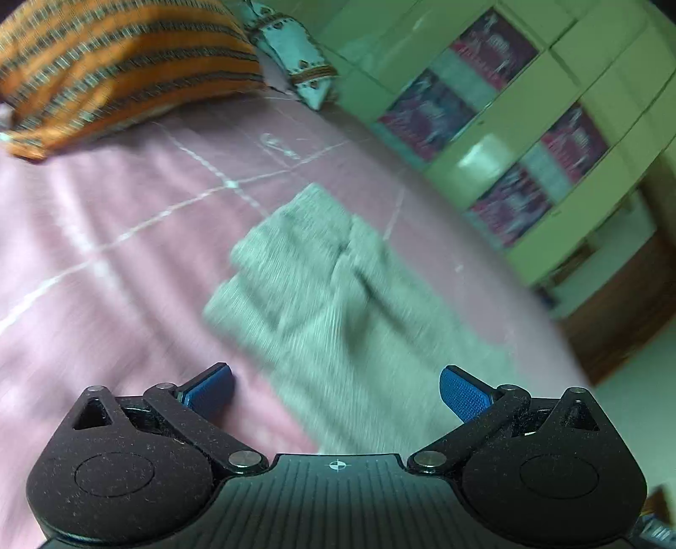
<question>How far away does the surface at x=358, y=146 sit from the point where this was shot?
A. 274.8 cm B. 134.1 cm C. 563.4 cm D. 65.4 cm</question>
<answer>D</answer>
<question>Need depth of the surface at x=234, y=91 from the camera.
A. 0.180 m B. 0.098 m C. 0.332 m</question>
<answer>C</answer>
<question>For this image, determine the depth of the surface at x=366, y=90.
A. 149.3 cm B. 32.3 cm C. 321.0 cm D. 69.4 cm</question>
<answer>A</answer>
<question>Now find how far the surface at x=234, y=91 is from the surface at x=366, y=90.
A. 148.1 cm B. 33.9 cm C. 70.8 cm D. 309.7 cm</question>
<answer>A</answer>
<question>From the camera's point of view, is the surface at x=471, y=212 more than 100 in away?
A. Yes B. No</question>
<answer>B</answer>
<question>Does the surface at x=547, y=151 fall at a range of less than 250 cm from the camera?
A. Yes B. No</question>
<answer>A</answer>
